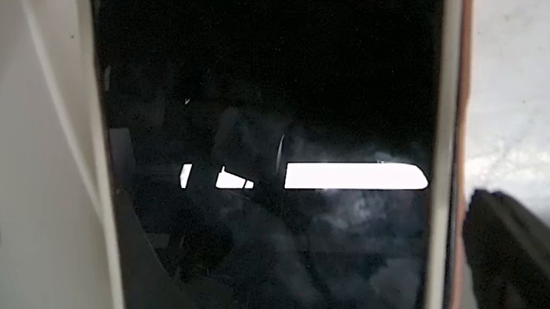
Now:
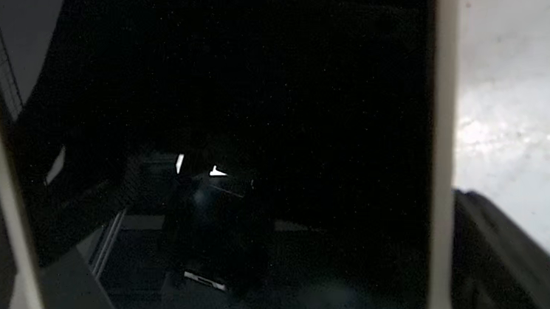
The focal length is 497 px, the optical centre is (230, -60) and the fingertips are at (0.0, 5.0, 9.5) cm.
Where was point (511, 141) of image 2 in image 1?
[516, 108]
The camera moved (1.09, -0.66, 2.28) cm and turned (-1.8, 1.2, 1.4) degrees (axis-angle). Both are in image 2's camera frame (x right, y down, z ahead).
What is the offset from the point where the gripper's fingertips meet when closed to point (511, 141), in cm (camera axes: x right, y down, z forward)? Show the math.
In image 1: (516, 108)
Lens distortion: small
With the camera's turn undone = (516, 108) rotated by (1.8, -1.2, -1.4) degrees = (503, 82)
Parallax in y = 82 − 141 = -59 px
Pixels from centre = 82 − (-60) = 142 px
Depth = (focal length × move down − pixels from centre × move ahead) ÷ parallax = (497 × (-0.66) − 142 × 2.28) ÷ (-59) = (-328.02 − 323.76) ÷ (-59) = -651.78 ÷ (-59) = 11.0 cm
Right of the camera ≈ 6.2 cm
Down from the camera ≈ 4.2 cm
From the fingertips = (right, down, depth) − fingertips = (6.2, 4.2, 11.0) − (0.0, 5.0, 9.5) = (6.2, -0.8, 1.5) cm
Would closing now pinch that exact spot? no
